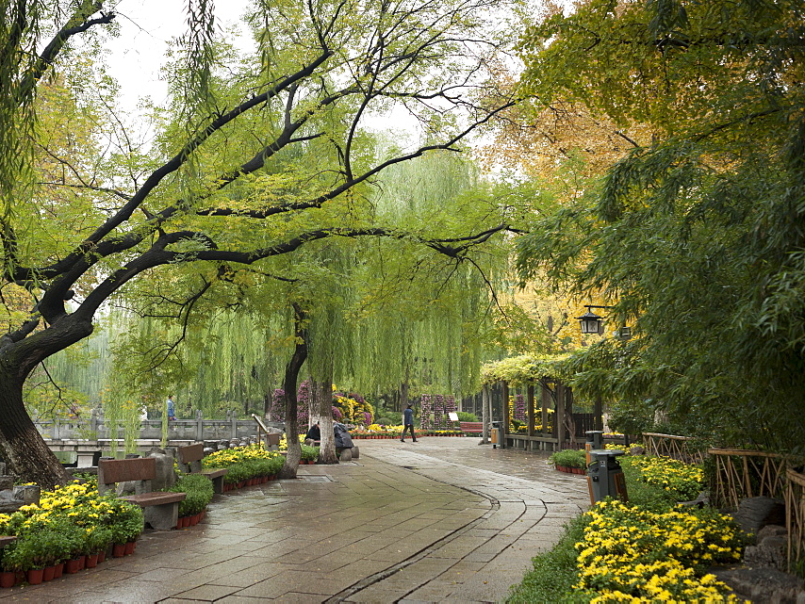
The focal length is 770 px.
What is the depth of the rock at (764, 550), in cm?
560.0
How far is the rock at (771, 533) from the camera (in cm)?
603.5
